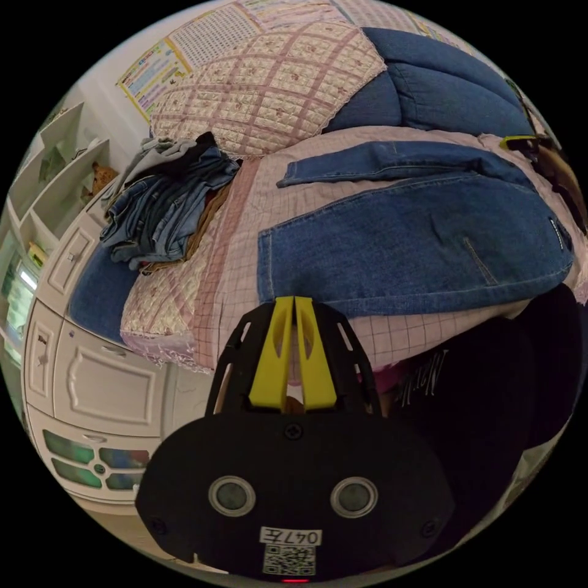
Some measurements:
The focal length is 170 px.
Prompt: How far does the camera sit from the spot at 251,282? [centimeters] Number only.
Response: 50.6

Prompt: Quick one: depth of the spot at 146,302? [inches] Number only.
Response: 31.9

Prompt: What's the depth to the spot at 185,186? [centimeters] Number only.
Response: 75.1

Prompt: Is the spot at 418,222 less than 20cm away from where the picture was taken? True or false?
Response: False.

